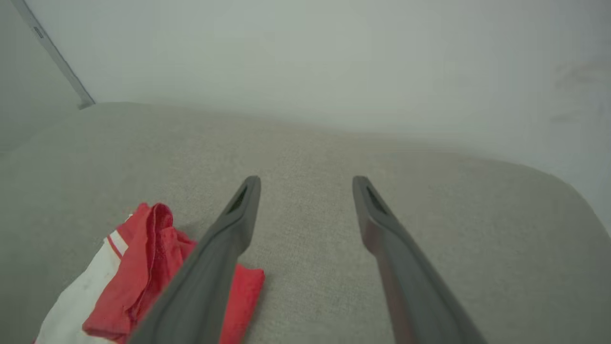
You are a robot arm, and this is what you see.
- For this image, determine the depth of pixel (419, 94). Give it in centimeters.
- I'd say 49.4 centimeters.
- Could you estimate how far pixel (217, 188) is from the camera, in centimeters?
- Depth: 35.0 centimeters.
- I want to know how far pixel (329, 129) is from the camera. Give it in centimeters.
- Its depth is about 62.9 centimeters.
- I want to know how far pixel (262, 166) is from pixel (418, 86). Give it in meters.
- 0.364 meters or so.
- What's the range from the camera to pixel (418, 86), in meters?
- Maybe 0.484 meters.
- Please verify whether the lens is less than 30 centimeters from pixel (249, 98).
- Nope.
